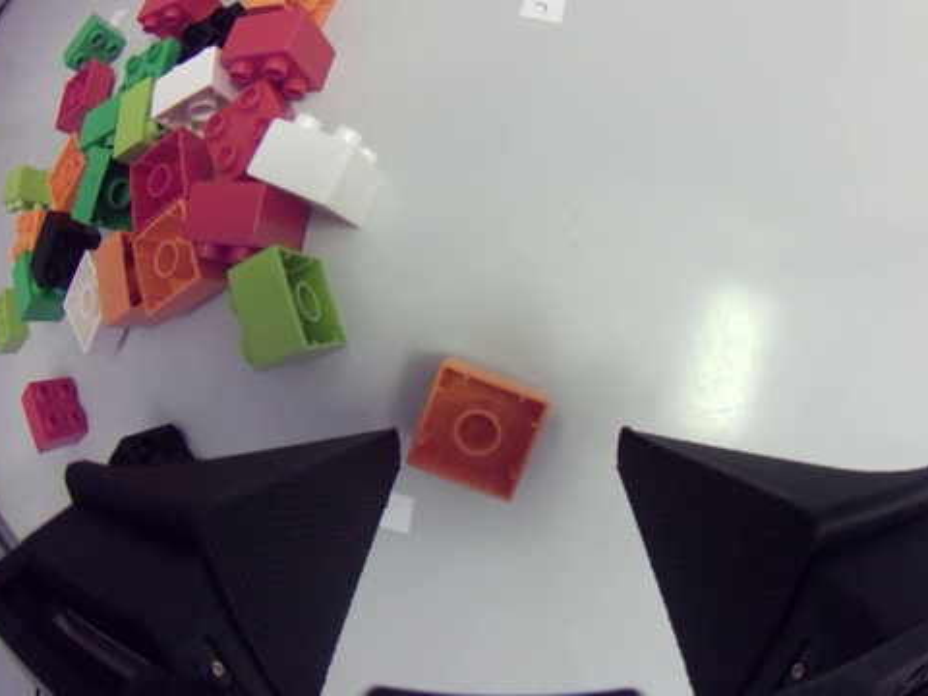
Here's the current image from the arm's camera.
Is the width of the orange brick above 0.74 inches? Format: JSON
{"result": true}
Find the distance between the orange brick and the camera. Answer in inches. Format: JSON
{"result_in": 4.7}
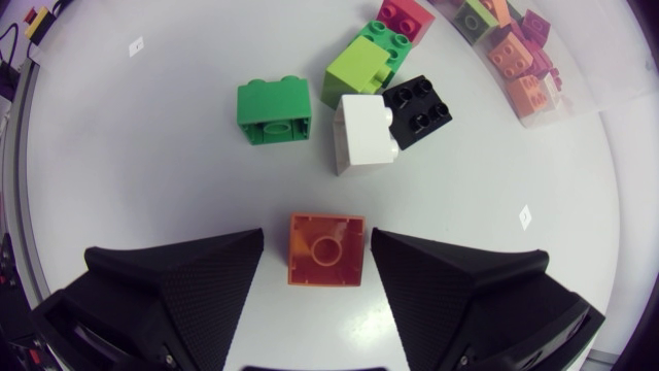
Is the width of the green brick located at (275, 111) above 0.68 inches? Format: JSON
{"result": true}
Find the distance between the white brick located at (366, 136) and the camera. Answer in inches. Format: JSON
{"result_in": 3.8}
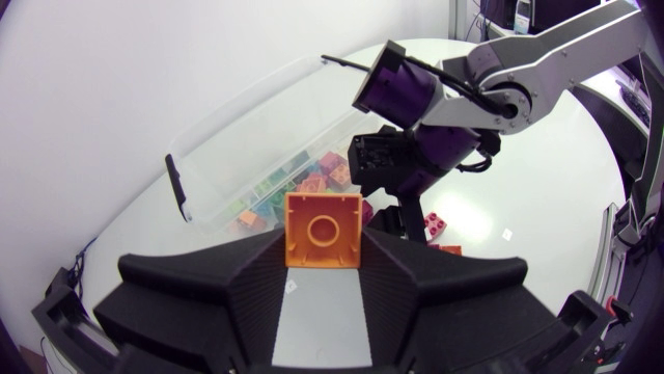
Find the distance between the orange brick and the camera. Answer in inches. Format: JSON
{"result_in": 3.9}
